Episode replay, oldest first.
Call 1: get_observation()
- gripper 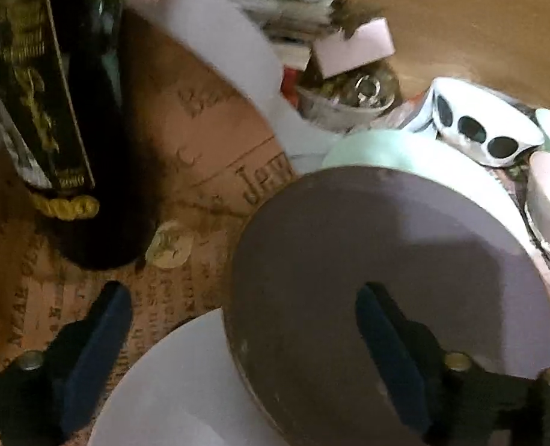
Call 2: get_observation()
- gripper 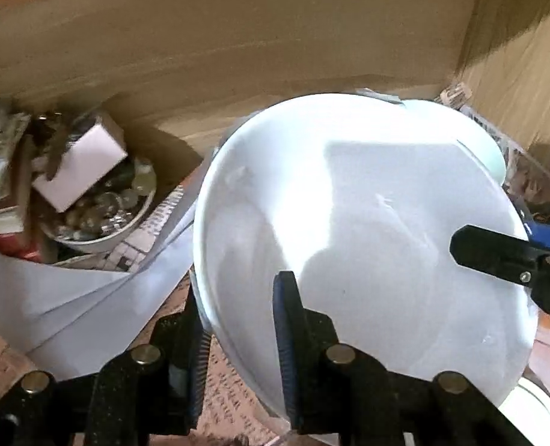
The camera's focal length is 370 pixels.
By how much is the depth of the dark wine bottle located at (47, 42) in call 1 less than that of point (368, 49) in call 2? 0.249 metres.
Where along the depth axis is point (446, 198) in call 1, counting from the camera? Approx. 0.224 metres.
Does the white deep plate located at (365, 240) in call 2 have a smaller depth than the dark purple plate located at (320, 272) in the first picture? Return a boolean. True
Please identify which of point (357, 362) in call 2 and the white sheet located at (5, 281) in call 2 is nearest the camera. Point (357, 362) in call 2.
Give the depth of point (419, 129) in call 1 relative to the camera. Approx. 0.352 metres.
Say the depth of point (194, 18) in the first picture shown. Approx. 0.173 metres.
